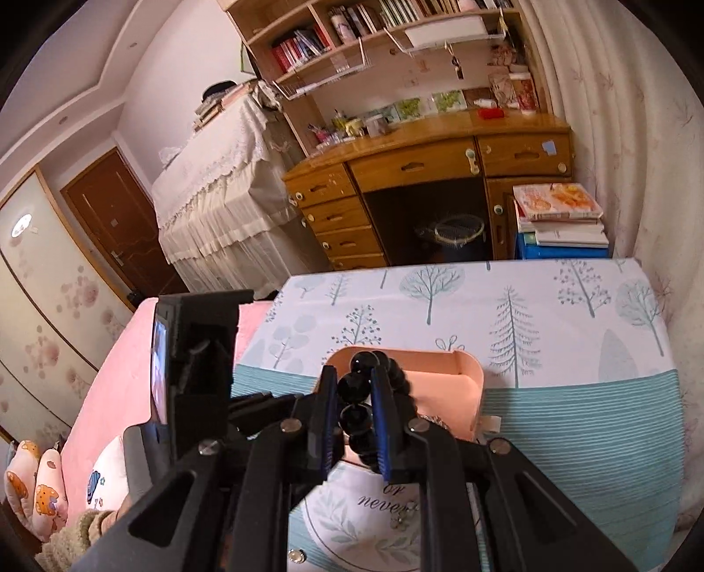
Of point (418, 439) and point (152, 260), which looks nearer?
point (418, 439)

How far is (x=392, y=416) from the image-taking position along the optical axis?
8.5 cm

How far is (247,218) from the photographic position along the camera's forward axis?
125.3 cm

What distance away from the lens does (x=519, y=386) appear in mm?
234

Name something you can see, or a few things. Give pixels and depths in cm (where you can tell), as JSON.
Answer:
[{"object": "tablecloth", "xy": [378, 501], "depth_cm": 21.3}, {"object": "shelf", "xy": [352, 27]}]

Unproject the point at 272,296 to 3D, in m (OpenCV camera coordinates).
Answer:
(-0.526, -0.041, 1.696)

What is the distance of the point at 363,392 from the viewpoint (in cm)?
12.3

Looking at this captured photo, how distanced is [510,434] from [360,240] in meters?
1.130

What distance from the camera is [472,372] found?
24.8cm

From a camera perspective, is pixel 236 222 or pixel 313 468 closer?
pixel 313 468

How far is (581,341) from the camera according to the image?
0.225m

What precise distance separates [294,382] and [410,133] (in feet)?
3.170

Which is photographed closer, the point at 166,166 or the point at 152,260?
the point at 166,166

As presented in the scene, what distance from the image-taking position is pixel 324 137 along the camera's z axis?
4.079 ft

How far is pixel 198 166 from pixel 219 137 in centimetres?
28.7

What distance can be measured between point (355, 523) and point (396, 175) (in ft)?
3.336

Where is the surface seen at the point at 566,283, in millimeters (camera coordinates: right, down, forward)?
(292, -27, 281)

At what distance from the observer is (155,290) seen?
2.616 meters
